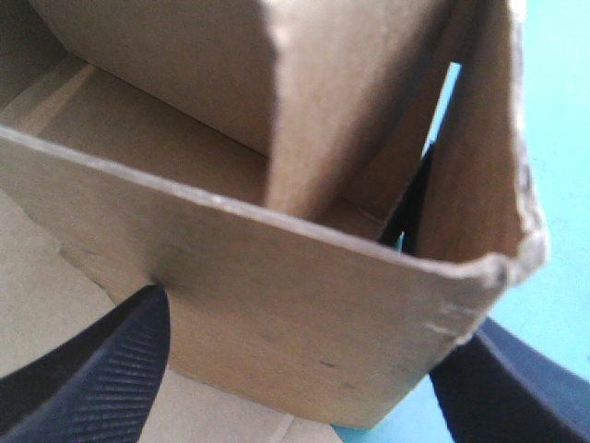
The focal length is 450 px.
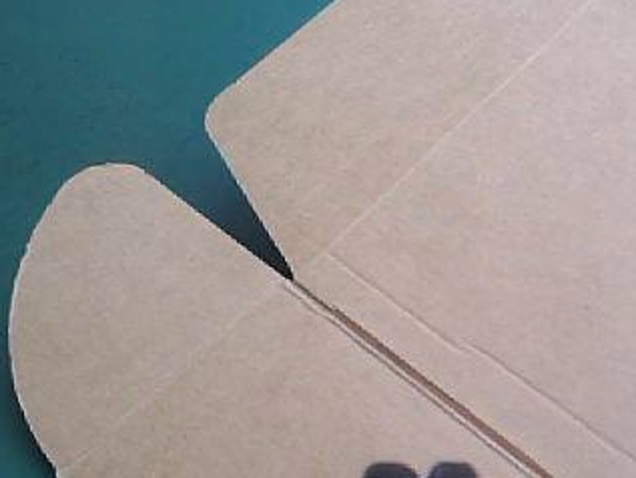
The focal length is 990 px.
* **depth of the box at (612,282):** 31 cm
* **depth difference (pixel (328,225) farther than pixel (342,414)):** 5 cm
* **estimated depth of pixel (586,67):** 37 cm
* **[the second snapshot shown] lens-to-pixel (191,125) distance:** 48 cm
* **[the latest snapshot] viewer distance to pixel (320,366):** 31 cm
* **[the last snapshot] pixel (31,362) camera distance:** 35 cm
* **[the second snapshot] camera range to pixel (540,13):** 39 cm
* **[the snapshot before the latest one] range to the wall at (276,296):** 9 cm
